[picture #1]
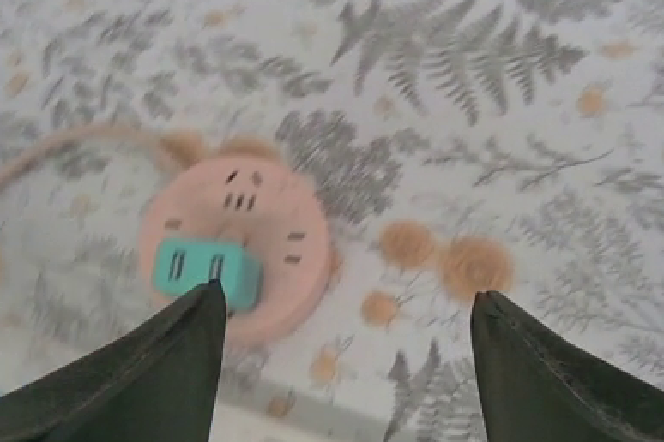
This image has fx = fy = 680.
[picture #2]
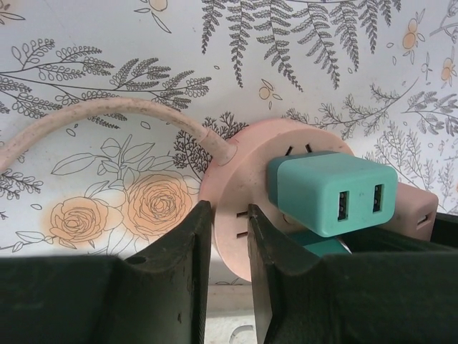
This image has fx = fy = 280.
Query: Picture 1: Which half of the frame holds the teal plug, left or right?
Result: left
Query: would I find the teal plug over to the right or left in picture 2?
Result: right
